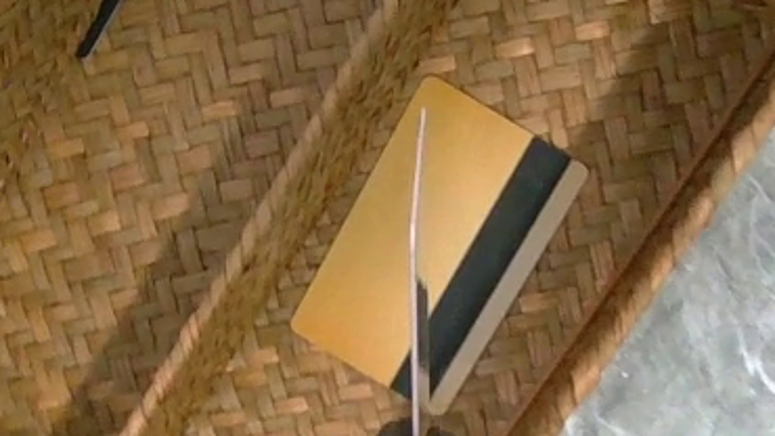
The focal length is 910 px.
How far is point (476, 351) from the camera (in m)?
0.269
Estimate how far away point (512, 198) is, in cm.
25.7
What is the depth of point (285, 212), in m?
0.223
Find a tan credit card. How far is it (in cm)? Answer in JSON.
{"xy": [499, 179], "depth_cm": 25.6}
